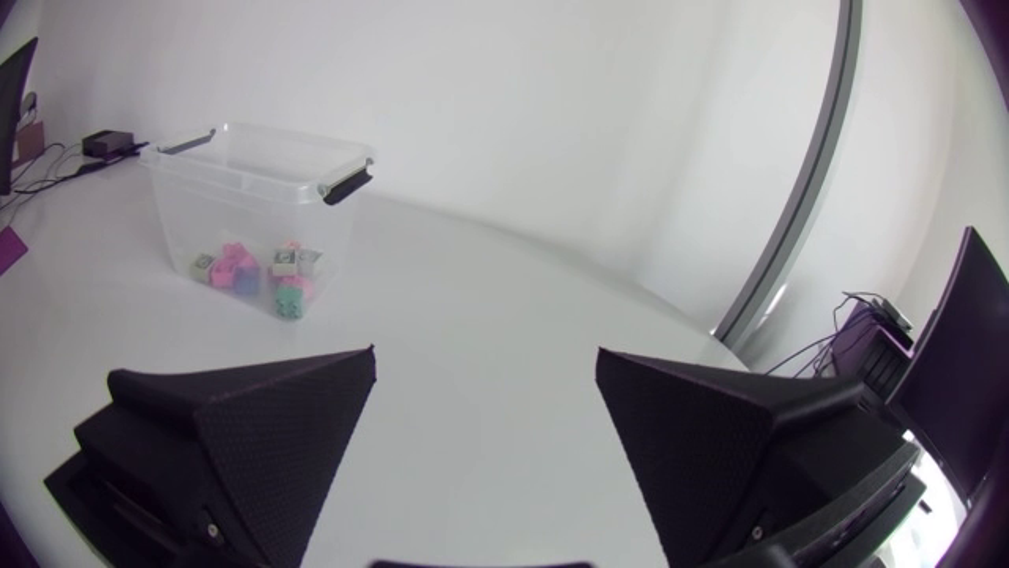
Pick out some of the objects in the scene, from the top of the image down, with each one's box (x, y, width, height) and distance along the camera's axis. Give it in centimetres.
- clear plastic box: [140, 123, 234, 197], 28.7 cm
- pink toy block: [210, 257, 26, 32], 34.5 cm
- blue toy block: [233, 267, 27, 28], 34.2 cm
- teal toy block: [276, 284, 28, 35], 35.3 cm

